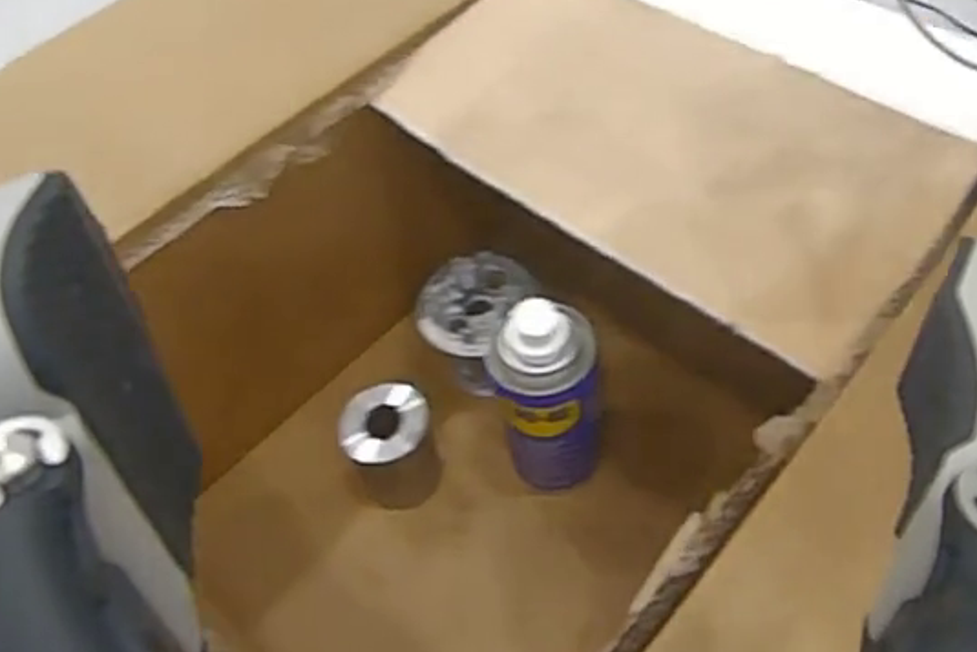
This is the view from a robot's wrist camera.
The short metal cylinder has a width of 0.04 m.
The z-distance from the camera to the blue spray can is 0.34 m.
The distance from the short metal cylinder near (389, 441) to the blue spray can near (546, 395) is 0.08 m.
